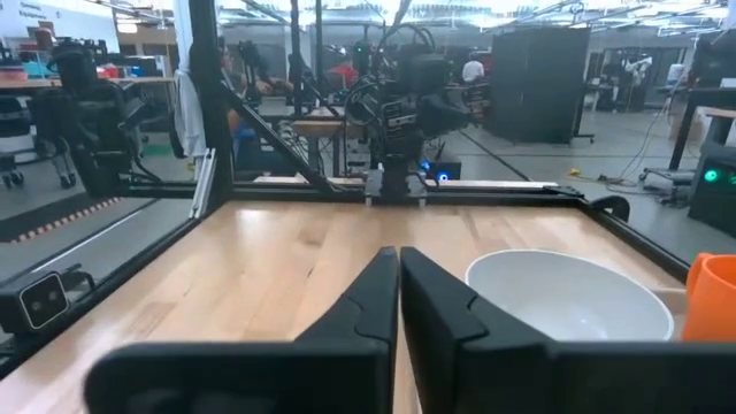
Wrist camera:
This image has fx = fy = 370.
[request] Which one is closer to the lens, the surface at <625, 98> or the surface at <690, 183>, in this image?
[reply] Going with the surface at <690, 183>.
[request] Compute the norm of the vector from the surface at <713, 206> to the surface at <488, 308>.
[reply] Close to 3.569 meters.
[request] The surface at <207, 25> further away than the surface at <713, 206>? True or false?
[reply] false
[request] Compared with the surface at <488, 308>, is the surface at <35, 290> closer to the camera? True or false?
[reply] false
[request] Can you tell how far the surface at <573, 250> is from the camera?
[reply] I'd say 0.553 meters.
[request] Report the point-to-point distance between the surface at <35, 290> and the surface at <690, 183>.
[reply] My estimate is 4.143 meters.
